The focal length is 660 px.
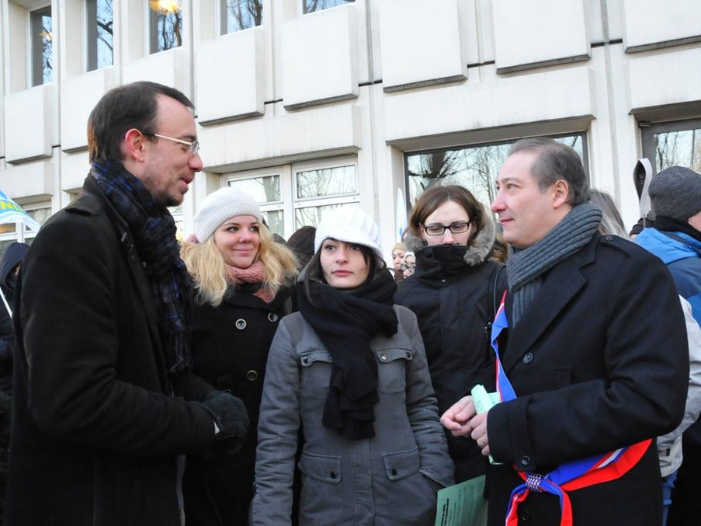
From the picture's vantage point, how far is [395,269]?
272 inches

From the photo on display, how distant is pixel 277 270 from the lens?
3.03 m

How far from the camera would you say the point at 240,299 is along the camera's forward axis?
9.37 feet

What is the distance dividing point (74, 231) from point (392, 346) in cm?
133

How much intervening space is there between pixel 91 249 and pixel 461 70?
6764mm

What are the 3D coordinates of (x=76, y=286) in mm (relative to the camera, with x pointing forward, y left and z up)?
(1652, 678, -58)

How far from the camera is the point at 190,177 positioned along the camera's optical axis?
7.24 feet

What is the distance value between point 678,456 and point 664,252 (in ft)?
3.12

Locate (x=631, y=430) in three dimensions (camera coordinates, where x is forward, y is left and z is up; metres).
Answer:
(1.69, -0.72, -0.43)

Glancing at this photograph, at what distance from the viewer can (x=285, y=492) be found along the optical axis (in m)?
2.41

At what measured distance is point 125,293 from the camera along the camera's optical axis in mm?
1850

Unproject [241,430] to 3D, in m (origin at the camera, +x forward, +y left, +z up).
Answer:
(2.01, 0.33, -0.51)

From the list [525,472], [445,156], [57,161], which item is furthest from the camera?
[57,161]

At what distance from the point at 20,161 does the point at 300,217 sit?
5476 mm

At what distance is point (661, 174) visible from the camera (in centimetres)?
348

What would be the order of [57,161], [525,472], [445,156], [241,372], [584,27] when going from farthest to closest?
[57,161] → [445,156] → [584,27] → [241,372] → [525,472]

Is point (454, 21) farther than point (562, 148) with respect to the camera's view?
Yes

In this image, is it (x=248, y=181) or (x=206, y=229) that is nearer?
(x=206, y=229)

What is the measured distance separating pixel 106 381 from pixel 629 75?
701cm

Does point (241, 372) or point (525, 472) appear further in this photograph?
point (241, 372)

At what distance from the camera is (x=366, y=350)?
2.52 meters

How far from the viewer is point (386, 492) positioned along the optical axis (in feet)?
8.02

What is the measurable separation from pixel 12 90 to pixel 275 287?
1111cm
